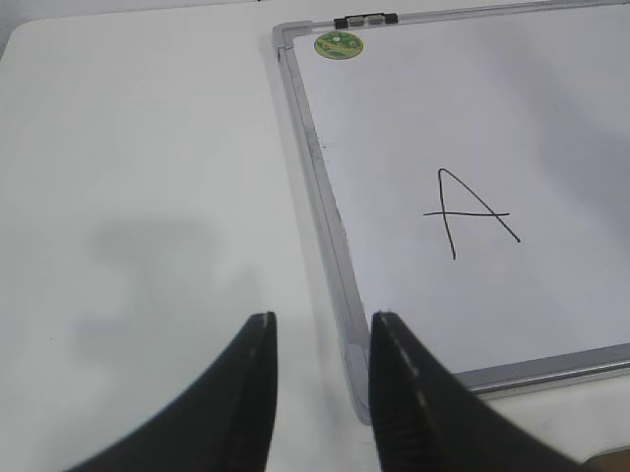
Hey, which is nearer the camera, the surface at (x=308, y=415) or the surface at (x=545, y=31)?
the surface at (x=308, y=415)

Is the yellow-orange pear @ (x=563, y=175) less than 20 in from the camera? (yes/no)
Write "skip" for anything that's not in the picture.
skip

